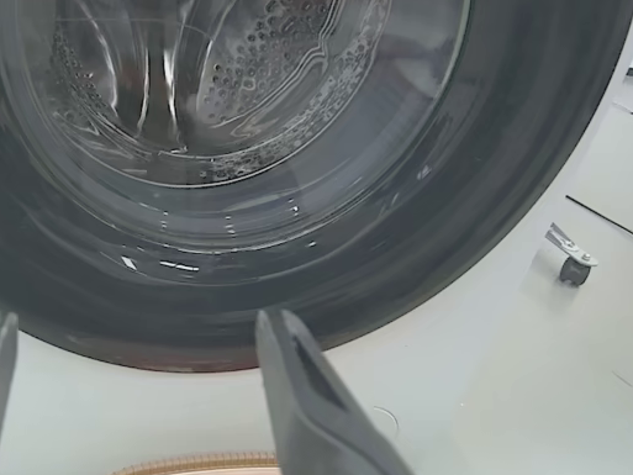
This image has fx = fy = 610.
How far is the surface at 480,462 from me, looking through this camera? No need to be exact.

858 millimeters

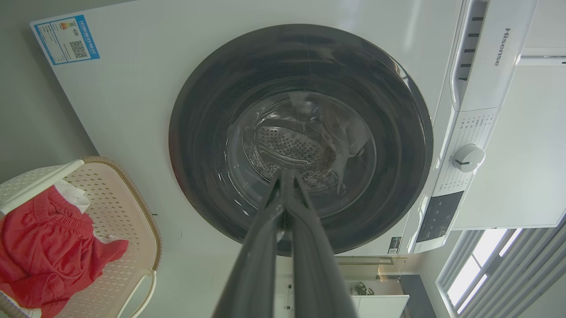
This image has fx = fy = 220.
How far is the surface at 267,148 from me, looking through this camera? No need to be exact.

471 millimeters

